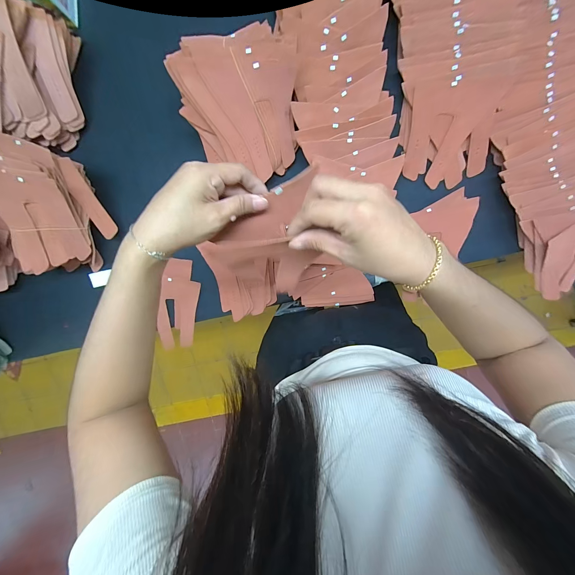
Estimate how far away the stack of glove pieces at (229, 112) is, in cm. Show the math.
Edge pixels: (263, 22), (264, 182)
Real size ≈ 27.2 cm
Apparent size = √((264 - 263)² + (182 - 22)²) = 160 px
Focal length ≈ 260 px
Depth = focal length · real size / apparent size = 260 · 27.2 / 160 = 44.2 cm
